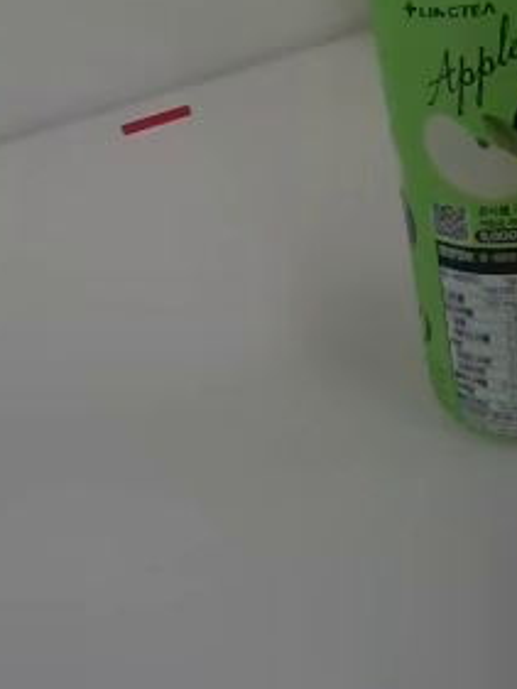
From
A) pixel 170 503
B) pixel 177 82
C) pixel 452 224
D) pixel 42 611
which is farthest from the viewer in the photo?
pixel 177 82

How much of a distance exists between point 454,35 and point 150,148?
0.366 metres

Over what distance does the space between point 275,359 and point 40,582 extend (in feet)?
0.416

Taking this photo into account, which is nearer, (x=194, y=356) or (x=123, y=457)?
(x=123, y=457)

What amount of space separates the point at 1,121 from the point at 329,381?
37.4cm

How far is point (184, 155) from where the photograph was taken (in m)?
0.564

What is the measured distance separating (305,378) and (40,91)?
1.170ft

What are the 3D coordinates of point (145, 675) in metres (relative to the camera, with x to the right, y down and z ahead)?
(-0.033, 0.095, 0.286)

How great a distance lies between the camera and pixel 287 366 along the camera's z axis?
387mm

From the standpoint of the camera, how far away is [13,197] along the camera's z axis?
576mm

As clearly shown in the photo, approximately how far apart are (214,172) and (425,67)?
0.297 meters

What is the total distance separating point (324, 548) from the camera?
1.016ft

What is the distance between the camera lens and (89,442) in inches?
14.92

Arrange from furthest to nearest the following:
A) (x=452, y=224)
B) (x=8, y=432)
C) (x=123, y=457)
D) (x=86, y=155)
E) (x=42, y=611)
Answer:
1. (x=86, y=155)
2. (x=8, y=432)
3. (x=123, y=457)
4. (x=42, y=611)
5. (x=452, y=224)

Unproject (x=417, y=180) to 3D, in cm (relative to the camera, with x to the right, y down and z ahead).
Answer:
(4.6, -4.7, 27.7)

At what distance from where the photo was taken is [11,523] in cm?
35.3

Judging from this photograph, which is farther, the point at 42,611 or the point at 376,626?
the point at 42,611

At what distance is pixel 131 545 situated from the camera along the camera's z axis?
33.1cm

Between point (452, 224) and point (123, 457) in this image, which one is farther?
point (123, 457)

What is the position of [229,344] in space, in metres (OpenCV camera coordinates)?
(-0.013, -0.001, 0.409)

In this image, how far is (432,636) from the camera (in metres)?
0.274

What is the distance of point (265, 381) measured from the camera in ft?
1.259

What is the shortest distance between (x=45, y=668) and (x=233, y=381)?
135 mm
